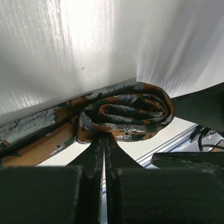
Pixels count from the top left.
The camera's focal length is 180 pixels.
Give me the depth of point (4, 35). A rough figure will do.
8 centimeters
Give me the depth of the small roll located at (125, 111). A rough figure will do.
14 centimeters
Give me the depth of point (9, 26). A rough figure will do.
8 centimeters
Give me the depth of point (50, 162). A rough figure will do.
17 centimeters
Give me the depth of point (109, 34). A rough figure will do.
11 centimeters
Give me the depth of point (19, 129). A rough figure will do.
11 centimeters
